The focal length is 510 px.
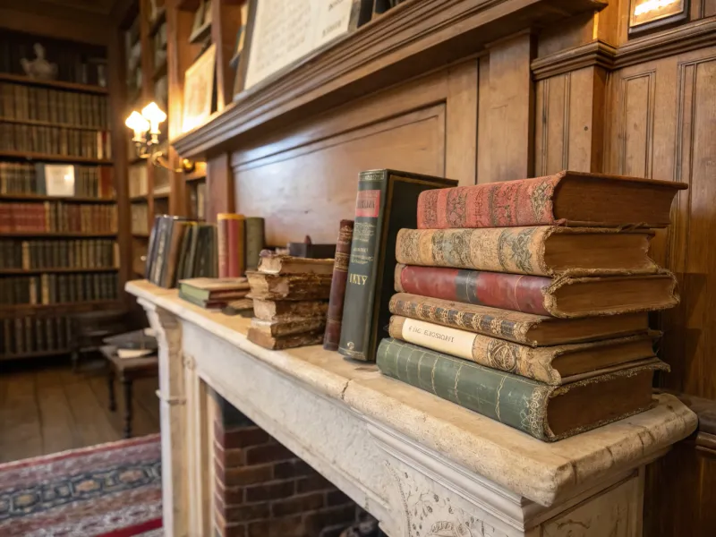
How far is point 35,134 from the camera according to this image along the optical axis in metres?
4.19

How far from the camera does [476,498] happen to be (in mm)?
538

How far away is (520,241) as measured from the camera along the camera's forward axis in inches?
20.2

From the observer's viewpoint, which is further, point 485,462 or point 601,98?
point 601,98

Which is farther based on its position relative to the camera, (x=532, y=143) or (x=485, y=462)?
(x=532, y=143)

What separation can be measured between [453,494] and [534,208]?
33 cm

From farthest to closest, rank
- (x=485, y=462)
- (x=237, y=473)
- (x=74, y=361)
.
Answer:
(x=74, y=361), (x=237, y=473), (x=485, y=462)

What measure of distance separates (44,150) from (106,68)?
2.96 ft

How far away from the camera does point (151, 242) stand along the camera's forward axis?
1.85 meters

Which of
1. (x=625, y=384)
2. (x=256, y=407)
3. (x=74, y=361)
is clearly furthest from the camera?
(x=74, y=361)

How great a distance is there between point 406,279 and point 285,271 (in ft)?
0.93

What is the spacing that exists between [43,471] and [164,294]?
5.41ft

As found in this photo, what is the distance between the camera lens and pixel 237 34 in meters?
1.89

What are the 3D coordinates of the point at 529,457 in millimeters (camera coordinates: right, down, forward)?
(152, 168, 454)

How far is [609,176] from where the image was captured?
530 mm

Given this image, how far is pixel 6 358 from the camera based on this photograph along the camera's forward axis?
4.09 metres

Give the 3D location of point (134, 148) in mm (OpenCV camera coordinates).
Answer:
(-1876, -1011, 4297)

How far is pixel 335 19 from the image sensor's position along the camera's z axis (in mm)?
1174

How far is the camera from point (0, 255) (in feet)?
13.4

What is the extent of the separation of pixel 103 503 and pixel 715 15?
270cm

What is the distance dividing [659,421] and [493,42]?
62 centimetres

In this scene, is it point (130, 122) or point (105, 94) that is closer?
point (130, 122)

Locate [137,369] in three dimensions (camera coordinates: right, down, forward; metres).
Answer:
(-1.22, 0.56, 2.83)
